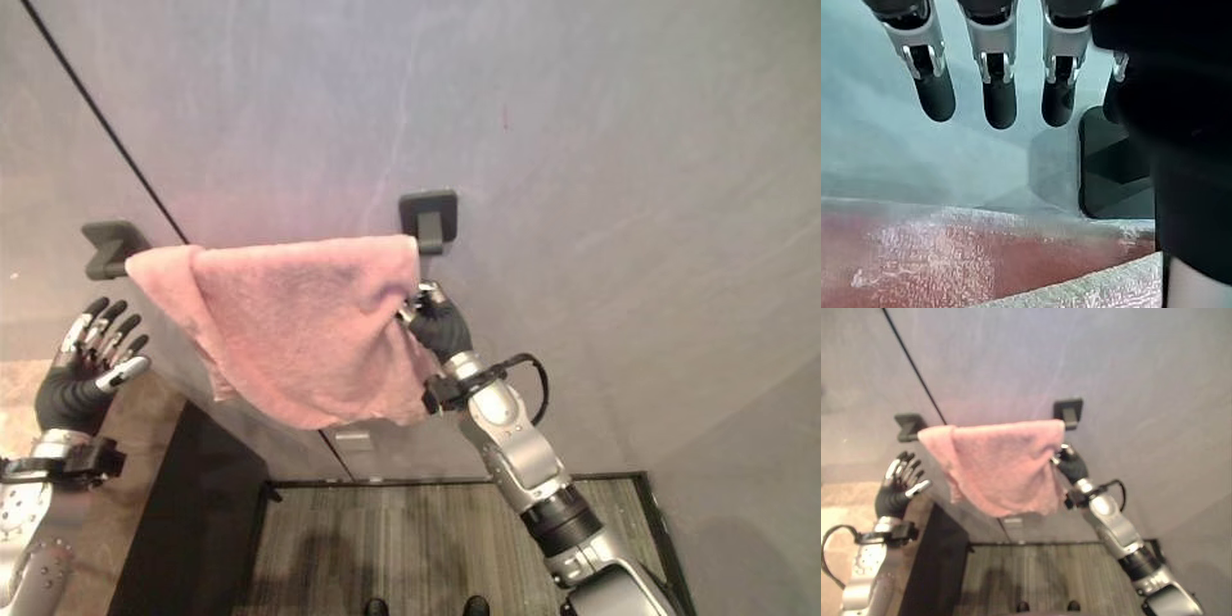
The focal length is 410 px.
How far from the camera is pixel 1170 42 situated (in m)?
0.054

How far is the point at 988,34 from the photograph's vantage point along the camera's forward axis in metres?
0.158

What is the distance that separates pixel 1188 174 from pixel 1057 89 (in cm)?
11.9

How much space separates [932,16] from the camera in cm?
13.8

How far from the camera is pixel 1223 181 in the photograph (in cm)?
5.7

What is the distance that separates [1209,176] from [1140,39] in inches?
0.85

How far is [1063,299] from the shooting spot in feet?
0.510

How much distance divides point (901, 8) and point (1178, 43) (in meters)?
0.090

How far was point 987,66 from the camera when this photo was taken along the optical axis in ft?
0.571

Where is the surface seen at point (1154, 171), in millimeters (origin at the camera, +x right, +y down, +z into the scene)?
(22, 3, 68)

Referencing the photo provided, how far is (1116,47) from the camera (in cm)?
6.4

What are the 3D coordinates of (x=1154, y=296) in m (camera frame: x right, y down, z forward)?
(0.052, 0.058, 0.159)

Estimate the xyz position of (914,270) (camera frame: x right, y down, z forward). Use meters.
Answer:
(-0.052, 0.055, 0.190)

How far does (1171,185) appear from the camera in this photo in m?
0.065

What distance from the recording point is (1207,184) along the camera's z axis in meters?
0.058
